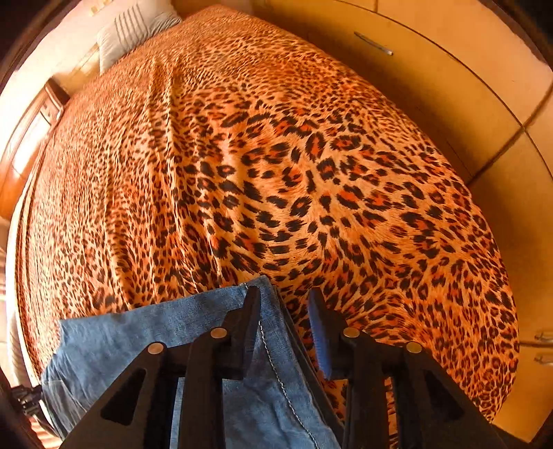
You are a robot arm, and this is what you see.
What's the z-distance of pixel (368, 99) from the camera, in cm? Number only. 20.2
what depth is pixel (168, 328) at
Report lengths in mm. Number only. 139
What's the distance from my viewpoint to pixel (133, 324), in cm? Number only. 14.3
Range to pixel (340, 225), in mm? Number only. 162
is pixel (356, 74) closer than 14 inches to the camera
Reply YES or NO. YES
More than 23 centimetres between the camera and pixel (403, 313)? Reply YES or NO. NO
